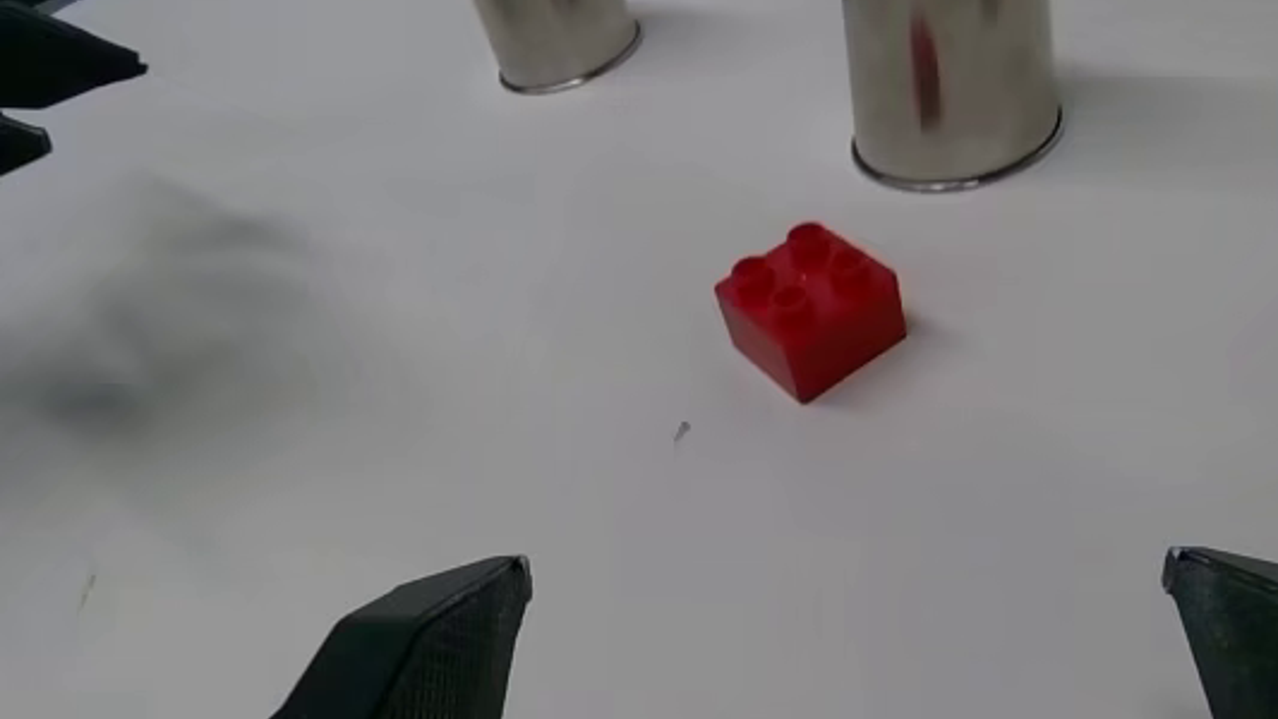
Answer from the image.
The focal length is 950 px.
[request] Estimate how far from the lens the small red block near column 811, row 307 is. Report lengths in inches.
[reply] 8.1 in.
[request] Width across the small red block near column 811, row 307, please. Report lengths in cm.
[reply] 3.6 cm.
